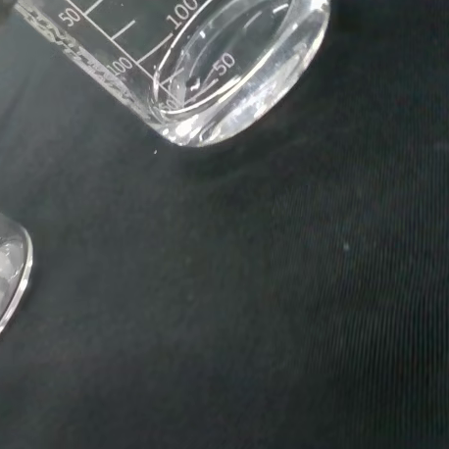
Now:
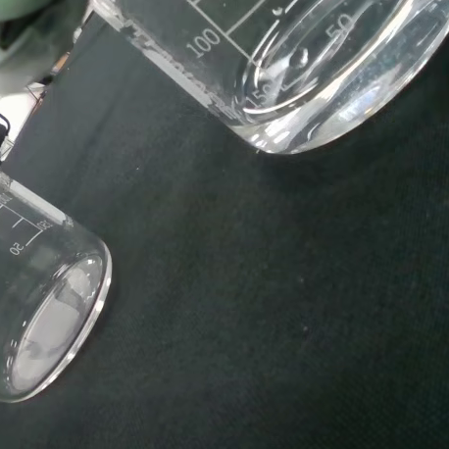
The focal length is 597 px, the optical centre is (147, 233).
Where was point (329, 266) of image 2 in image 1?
[209, 251]
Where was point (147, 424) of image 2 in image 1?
[72, 378]
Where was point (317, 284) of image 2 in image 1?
[200, 266]
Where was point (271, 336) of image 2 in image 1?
[167, 306]
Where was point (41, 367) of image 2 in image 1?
out of view
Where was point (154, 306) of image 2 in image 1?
[73, 284]
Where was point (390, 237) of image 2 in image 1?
[250, 231]
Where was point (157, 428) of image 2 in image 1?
[81, 381]
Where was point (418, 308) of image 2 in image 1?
[266, 282]
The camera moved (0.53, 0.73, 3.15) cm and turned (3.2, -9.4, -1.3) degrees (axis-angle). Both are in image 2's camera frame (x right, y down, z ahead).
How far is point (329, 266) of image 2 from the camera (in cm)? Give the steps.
In image 1: (209, 251)
Lens distortion: small
With the camera's turn undone = (209, 251) rotated by (-3.2, 9.4, 1.3) degrees = (310, 288)
Shift in y = 288 - 266 = 22 px
Pixels from centre = 288 - 233 = 55 px
Depth = (focal length · move down - pixels from centre · move ahead) / shift = (597 · 0.73 - 55 · 3.15) / 22 = (435.81 - 173.25) / 22 = 262.56 / 22 = 11.9 cm
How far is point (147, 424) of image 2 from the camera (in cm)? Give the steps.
In image 1: (72, 378)
Lens distortion: small
With the camera's turn undone = (72, 378) rotated by (-3.2, 9.4, 1.3) degrees = (166, 412)
Shift in x = 166 - 147 = 19 px
Pixels from centre = 166 - 147 = 19 px
Depth = (focal length · move right - pixels from centre · move ahead) / shift = (597 · 0.53 - 19 · 3.15) / 19 = (316.41 - 59.85) / 19 = 256.56 / 19 = 13.5 cm
